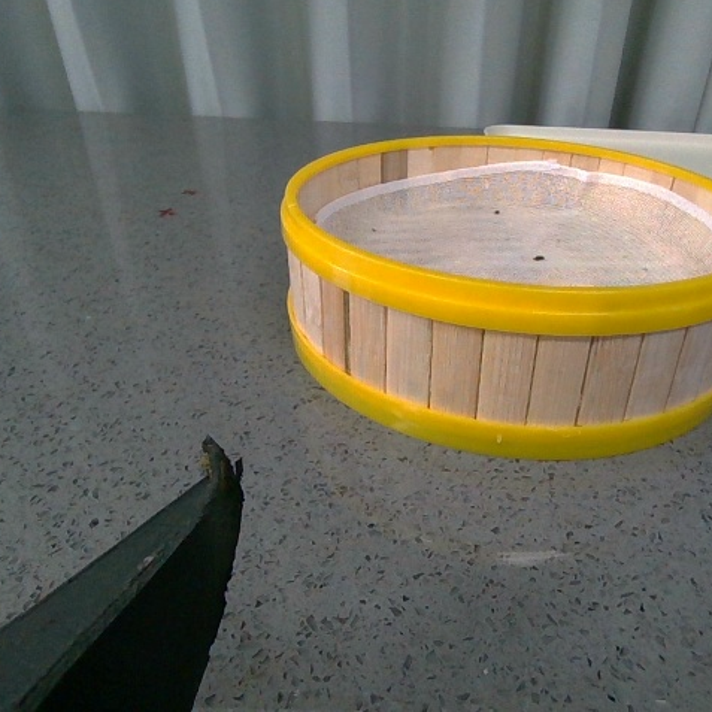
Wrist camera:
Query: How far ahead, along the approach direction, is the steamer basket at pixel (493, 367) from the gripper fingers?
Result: 95 millimetres
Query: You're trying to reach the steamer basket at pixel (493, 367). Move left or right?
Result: Right
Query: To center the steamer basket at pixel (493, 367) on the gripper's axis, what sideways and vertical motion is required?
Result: 12 millimetres to the right and 32 millimetres down
